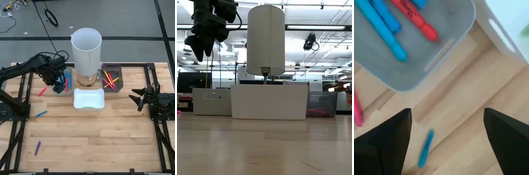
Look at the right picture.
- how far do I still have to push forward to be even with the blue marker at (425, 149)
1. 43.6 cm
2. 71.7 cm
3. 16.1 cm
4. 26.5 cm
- 3.
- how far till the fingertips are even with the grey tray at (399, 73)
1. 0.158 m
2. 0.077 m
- 1.
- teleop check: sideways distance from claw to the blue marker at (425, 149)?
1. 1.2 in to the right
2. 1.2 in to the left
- 2.
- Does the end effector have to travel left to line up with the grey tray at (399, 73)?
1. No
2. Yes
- 2.
